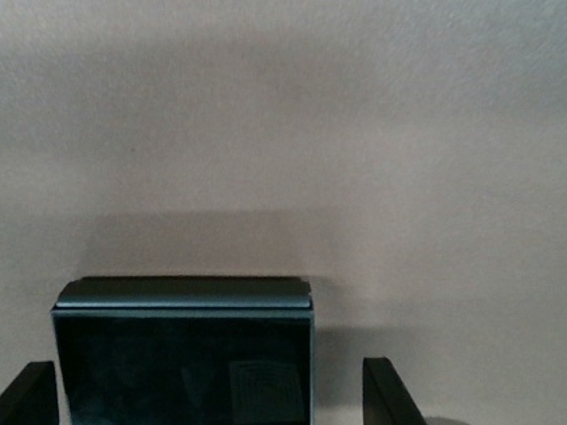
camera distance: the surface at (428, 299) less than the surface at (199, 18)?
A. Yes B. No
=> B
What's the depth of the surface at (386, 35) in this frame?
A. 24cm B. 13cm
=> B
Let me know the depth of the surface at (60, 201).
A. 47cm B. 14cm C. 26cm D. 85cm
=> B
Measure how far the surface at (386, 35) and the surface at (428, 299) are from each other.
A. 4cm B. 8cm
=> B
